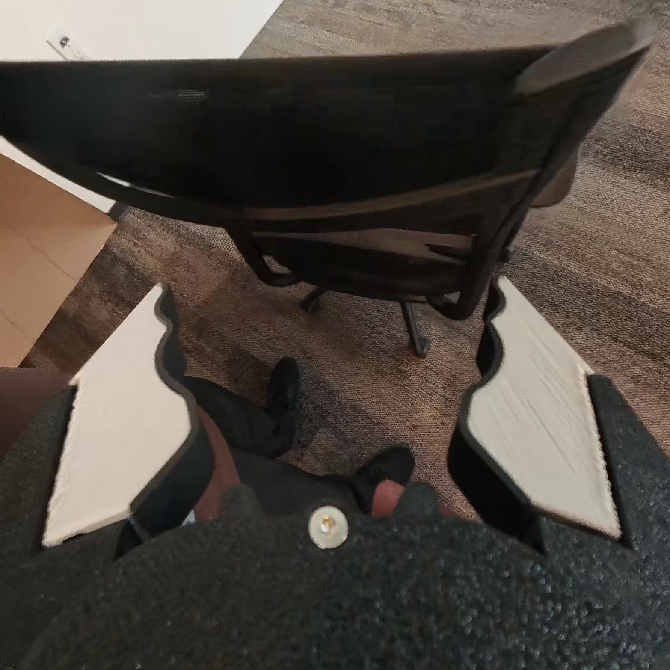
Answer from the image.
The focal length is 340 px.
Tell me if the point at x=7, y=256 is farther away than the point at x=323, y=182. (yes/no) Yes.
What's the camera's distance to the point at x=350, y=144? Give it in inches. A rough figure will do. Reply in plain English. I'd estimate 7in.
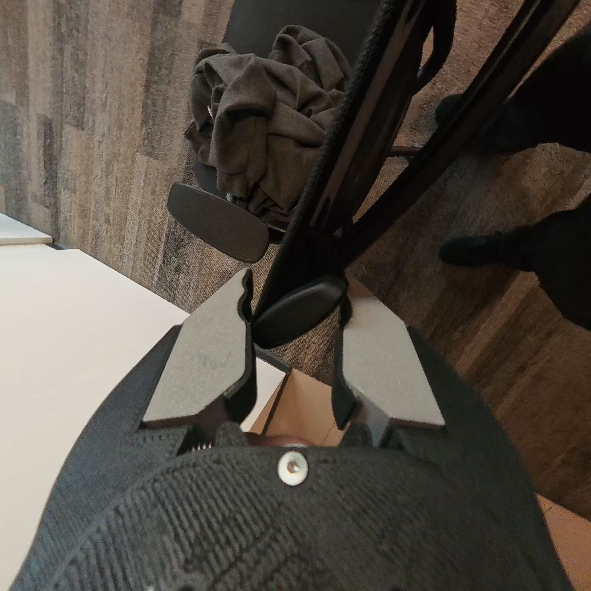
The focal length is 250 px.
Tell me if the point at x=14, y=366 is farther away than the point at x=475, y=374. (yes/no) No.
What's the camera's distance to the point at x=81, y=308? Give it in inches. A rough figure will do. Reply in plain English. I'd estimate 43in.
